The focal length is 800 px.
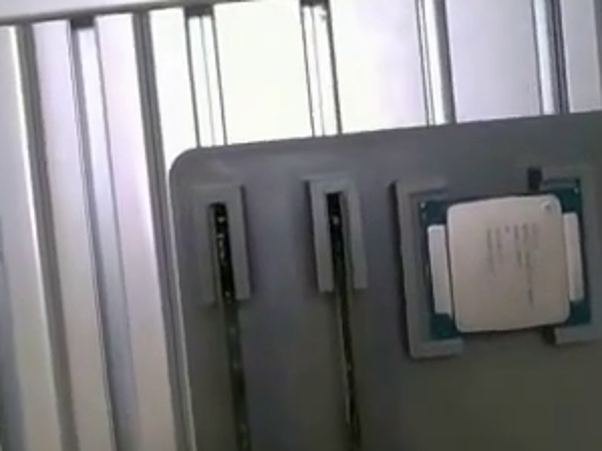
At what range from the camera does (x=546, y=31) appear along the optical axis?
0.930ft

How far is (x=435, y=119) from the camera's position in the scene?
0.912 ft

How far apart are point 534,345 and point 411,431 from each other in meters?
0.051

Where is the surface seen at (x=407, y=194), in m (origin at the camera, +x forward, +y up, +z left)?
(0.258, 0.010, -0.034)

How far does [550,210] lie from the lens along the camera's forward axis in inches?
10.13

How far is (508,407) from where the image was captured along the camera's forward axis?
0.885ft

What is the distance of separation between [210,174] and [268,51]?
0.048 m

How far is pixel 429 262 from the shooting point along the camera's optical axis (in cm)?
25.8

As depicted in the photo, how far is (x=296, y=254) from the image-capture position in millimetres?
266

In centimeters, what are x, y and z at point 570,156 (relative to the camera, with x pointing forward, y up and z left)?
(27.2, 2.3, -9.1)

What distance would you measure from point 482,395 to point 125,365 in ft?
0.404

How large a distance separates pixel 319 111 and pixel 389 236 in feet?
0.164

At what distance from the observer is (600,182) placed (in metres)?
0.272

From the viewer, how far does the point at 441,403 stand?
26.9 cm

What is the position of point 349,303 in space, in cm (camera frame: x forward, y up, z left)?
(26.7, -2.6, -1.6)

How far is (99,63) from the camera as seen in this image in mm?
273

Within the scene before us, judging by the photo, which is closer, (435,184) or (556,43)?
(435,184)

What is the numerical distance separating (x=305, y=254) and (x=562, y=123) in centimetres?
9.7

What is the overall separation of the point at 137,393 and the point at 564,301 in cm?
14.6

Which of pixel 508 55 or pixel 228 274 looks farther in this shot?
pixel 508 55
